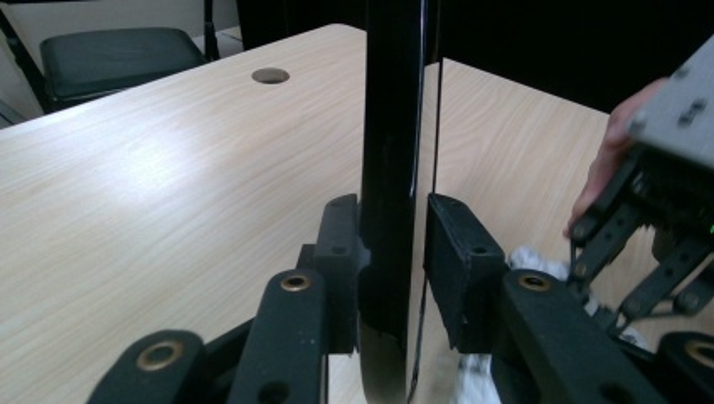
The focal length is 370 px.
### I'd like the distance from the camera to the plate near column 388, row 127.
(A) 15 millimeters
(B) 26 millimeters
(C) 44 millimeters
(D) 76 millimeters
(D) 76 millimeters

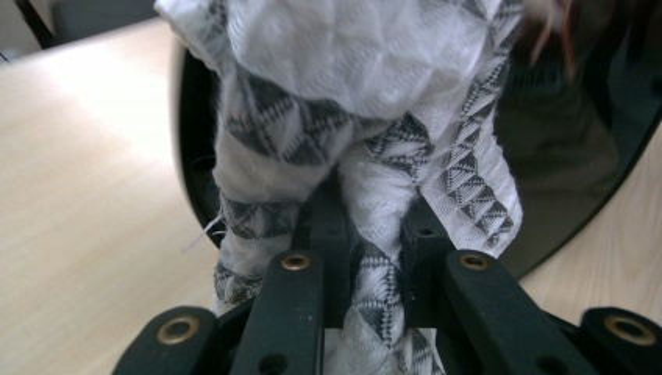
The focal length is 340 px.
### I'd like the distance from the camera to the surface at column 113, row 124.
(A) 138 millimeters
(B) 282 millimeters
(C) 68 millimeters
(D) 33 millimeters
(B) 282 millimeters

